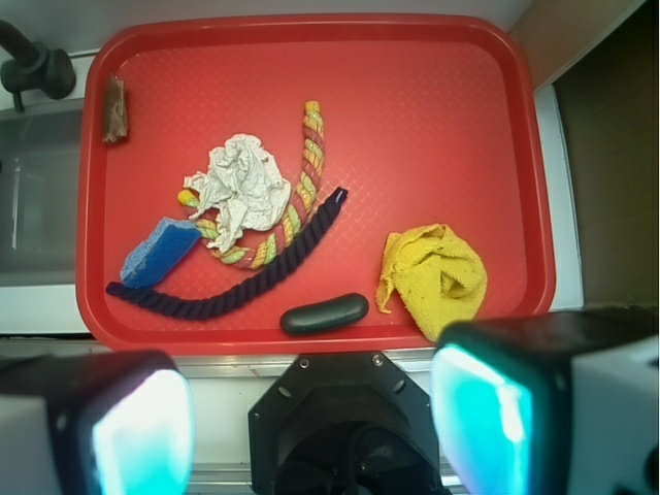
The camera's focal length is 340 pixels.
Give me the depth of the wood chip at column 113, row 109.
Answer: 287 millimetres.
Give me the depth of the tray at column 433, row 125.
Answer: 309 millimetres.
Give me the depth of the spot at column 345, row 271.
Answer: 292 millimetres.
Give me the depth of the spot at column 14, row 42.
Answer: 246 millimetres.
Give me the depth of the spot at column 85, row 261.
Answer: 276 millimetres.
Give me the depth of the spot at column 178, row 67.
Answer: 305 millimetres.
